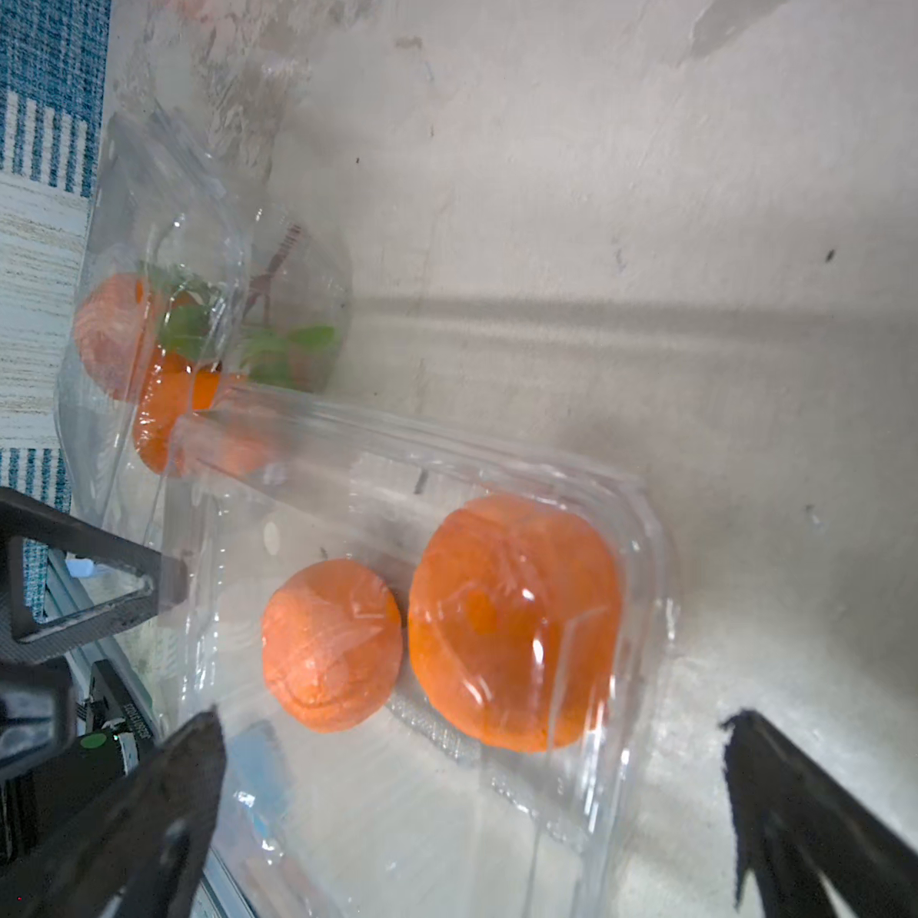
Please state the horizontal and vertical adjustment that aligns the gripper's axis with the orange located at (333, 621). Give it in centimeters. Left by 5.3 cm; down by 4.8 cm.
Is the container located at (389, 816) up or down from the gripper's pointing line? Down.
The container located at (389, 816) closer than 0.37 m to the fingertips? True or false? True.
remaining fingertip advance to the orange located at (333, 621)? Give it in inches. Approx. 3.2 in.
